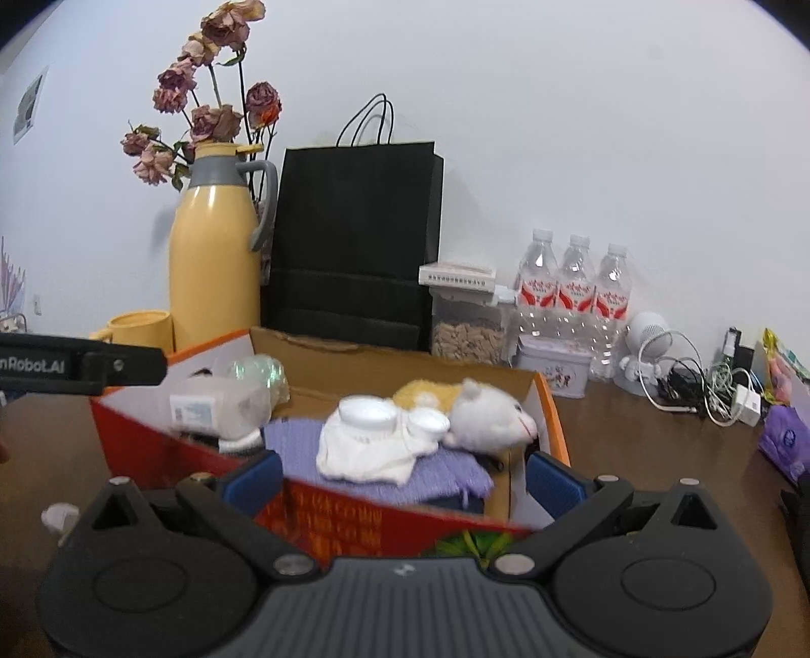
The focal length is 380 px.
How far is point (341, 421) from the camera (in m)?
0.256
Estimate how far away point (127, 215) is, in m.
0.743
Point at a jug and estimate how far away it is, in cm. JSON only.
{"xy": [215, 241], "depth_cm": 42.4}
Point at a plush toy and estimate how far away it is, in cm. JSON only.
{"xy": [487, 421], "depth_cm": 24.7}
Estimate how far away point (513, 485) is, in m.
0.269
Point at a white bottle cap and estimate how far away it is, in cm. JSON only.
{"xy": [541, 236], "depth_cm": 53.0}
